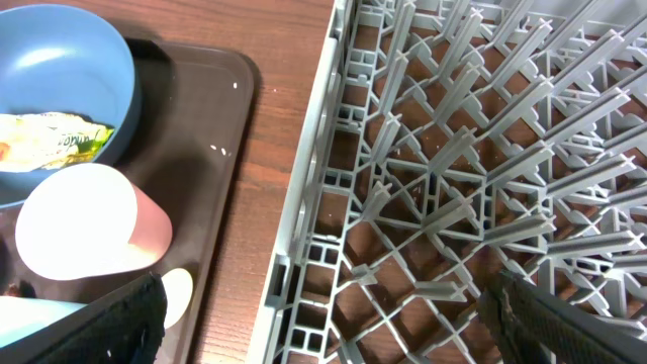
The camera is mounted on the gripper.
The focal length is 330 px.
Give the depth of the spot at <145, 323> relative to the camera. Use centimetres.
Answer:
~8.6 centimetres
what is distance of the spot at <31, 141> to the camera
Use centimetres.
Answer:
~29.5 centimetres
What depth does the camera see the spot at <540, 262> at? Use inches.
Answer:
~10.7 inches
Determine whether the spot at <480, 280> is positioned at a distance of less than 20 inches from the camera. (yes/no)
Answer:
yes
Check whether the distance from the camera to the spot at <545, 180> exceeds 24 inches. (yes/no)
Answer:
no
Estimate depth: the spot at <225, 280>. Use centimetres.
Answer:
~28.2 centimetres
